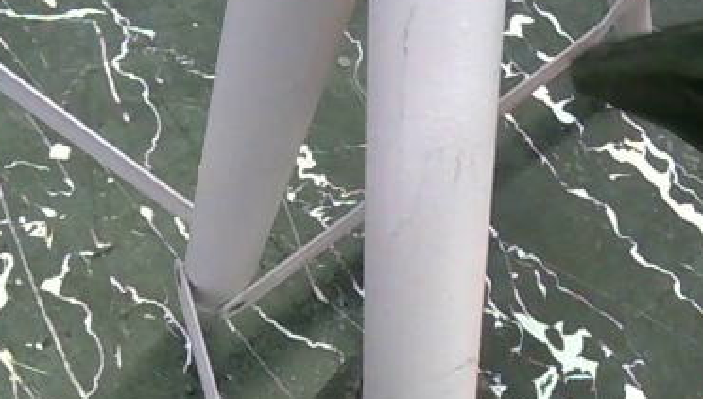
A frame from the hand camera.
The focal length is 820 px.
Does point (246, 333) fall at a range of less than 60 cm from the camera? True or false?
True.
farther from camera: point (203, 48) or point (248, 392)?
Point (203, 48).
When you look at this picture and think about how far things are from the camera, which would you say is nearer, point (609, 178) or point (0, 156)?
Point (0, 156).
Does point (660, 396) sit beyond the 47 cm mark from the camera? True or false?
False.
